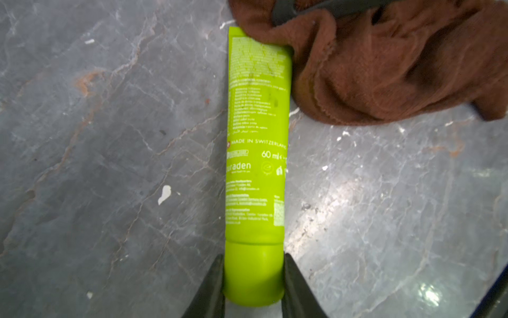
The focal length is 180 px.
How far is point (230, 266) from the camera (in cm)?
7.8
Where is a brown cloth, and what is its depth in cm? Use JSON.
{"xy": [389, 64], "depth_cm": 11.4}
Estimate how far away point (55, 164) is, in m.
0.106
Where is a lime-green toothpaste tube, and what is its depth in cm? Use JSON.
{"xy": [260, 63], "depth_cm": 10.3}
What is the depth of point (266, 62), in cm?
10.4
